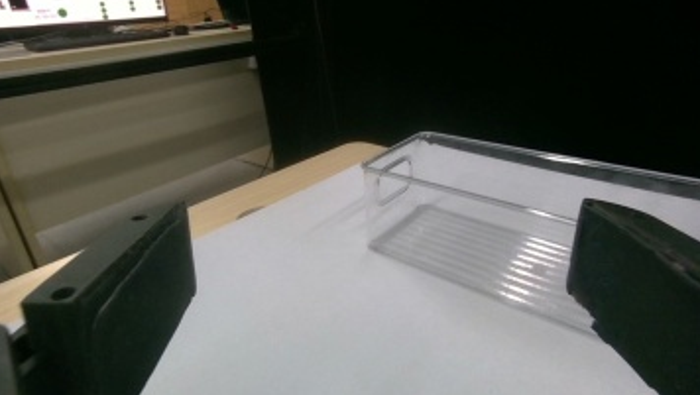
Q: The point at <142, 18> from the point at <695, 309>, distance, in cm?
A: 186.1
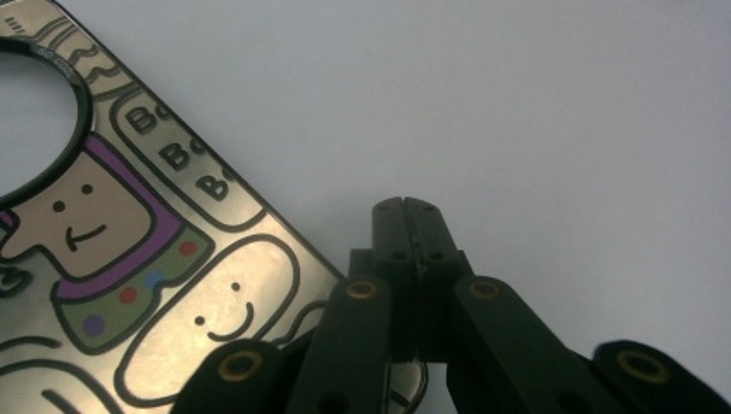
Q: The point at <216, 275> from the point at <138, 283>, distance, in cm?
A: 1.6
